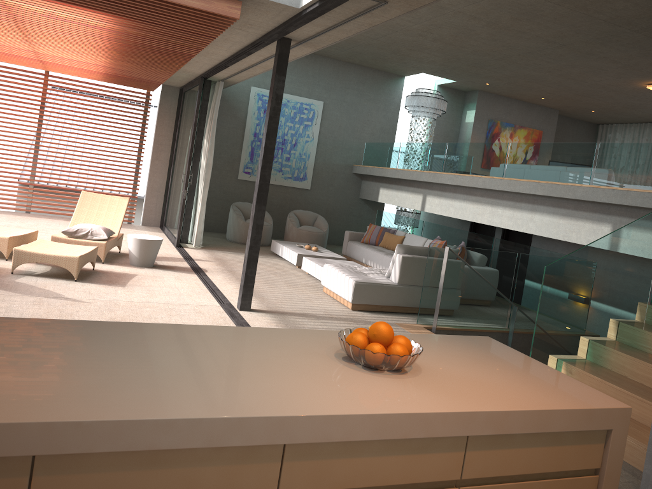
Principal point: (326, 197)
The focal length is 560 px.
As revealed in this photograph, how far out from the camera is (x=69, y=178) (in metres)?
14.1

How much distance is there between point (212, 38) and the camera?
566 centimetres

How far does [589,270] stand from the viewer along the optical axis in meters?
4.77

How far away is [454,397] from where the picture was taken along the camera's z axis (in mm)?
1837

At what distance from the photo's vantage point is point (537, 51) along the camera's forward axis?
9.82 metres

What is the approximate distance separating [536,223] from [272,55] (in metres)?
4.47

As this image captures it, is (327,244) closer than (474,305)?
No

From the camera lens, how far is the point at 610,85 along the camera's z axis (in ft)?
37.4

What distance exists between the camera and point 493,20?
8.52m

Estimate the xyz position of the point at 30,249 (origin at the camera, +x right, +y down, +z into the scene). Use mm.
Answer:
(-3262, 581, 6206)

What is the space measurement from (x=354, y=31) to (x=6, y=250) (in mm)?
4848

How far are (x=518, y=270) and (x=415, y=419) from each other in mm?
5967

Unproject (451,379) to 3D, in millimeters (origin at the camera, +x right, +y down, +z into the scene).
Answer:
(451, 653, 2020)

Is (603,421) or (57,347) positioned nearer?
(57,347)

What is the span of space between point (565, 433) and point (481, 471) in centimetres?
35

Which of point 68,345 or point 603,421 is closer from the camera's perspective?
point 68,345

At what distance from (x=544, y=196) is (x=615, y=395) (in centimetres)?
432

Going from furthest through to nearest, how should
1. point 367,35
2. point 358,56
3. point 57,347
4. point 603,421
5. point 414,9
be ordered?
point 358,56 > point 367,35 > point 414,9 > point 603,421 > point 57,347

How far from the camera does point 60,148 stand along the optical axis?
11068mm

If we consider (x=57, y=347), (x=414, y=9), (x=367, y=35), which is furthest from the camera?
(x=367, y=35)

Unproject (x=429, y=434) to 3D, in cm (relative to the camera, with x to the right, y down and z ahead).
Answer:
(31, 71, 169)

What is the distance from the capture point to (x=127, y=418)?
1349 mm

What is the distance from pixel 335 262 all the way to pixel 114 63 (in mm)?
4558
